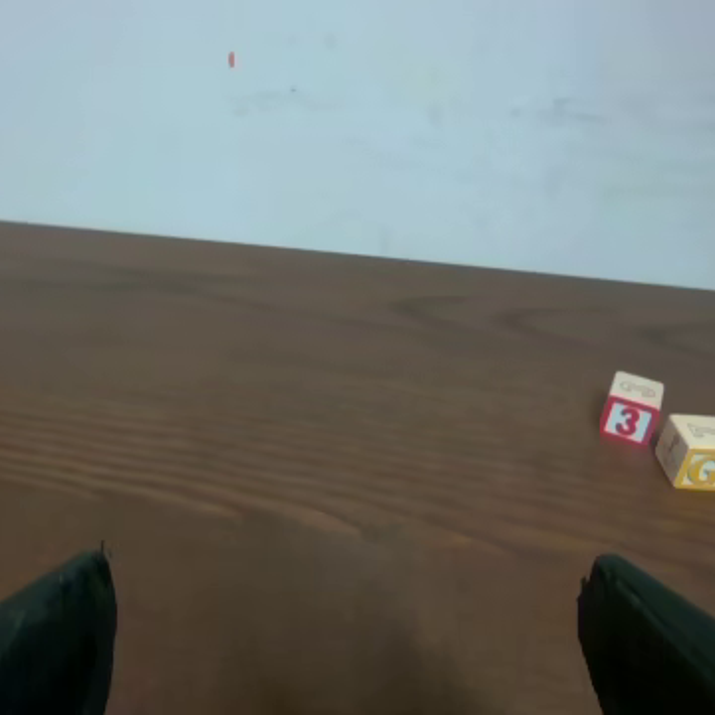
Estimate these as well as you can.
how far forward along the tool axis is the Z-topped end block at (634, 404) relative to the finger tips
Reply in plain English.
The approach depth from the fingertips to the Z-topped end block at (634, 404) is about 25.7cm.

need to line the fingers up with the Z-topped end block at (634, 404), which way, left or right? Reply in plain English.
Aligning the TCP with the Z-topped end block at (634, 404) requires a shift to the right.

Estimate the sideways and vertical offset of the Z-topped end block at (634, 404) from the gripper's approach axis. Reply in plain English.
The alignment correction needed for the Z-topped end block at (634, 404) in gripper coordinates is 16.7cm right and 11.8cm down.

